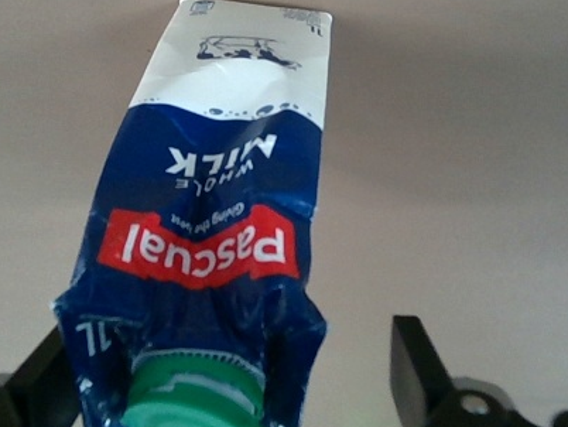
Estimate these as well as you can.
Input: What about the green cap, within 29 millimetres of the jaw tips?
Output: No
